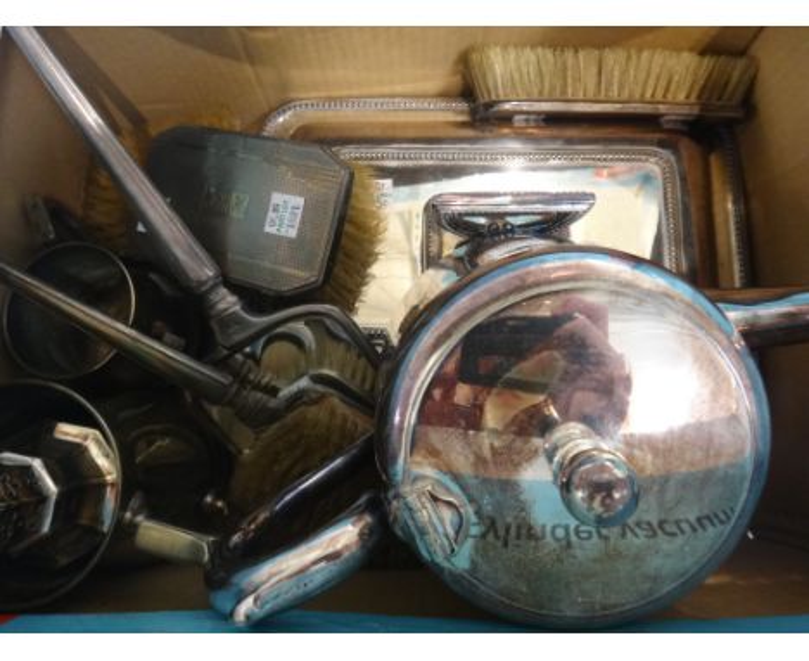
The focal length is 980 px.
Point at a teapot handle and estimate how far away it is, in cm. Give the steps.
Location: (299, 566)
Endpoints: (216, 609), (386, 519)
Span in the image = sqrt((386 - 216)**2 + (609 - 519)**2) = 192 px
True span ~ 6.5 cm
Distance from the camera = focal length * true span / span in the image = 980 * 6.5 / 192 = 33.2 cm
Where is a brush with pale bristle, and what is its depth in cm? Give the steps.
Location: (605, 75)
Endpoints: (467, 71), (751, 78)
Span in the image = sqrt((751 - 467)**2 + (78 - 71)**2) = 284 px
True span ~ 15.4 cm
Distance from the camera = focal length * true span / span in the image = 980 * 15.4 / 284 = 53.1 cm
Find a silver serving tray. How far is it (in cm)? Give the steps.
Location: (509, 165)
Endpoints: (263, 130), (737, 210)
Span in the image = sqrt((737 - 263)**2 + (210 - 130)**2) = 481 px
True span ~ 26.8 cm
Distance from the camera = focal length * true span / span in the image = 980 * 26.8 / 481 = 54.6 cm
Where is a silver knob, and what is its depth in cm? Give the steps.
Location: (592, 476)
Endpoints: (555, 428), (623, 521)
Span in the image = sqrt((623 - 555)**2 + (521 - 428)**2) = 115 px
True span ~ 3.7 cm
Distance from the camera = focal length * true span / span in the image = 980 * 3.7 / 115 = 31.5 cm
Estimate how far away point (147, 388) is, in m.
0.483
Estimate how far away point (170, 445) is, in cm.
47.0
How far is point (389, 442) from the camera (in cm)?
33.6
